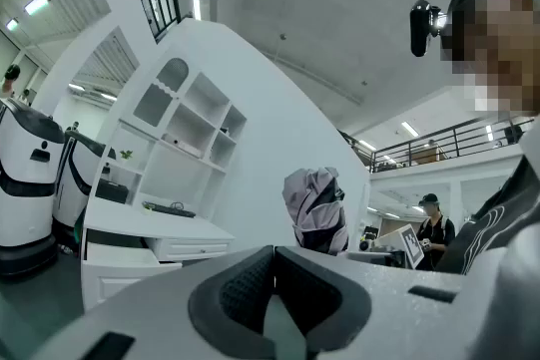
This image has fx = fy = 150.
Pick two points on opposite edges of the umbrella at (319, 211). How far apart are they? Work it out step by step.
Physical span ≈ 7.2 cm
Opposite edges: (288, 214), (343, 209)
Span in the image = √((343 - 288)² + (214 - 209)²) = 55 px
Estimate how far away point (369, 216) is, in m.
5.53
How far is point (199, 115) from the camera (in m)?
1.09
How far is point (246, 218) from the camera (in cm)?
143.1
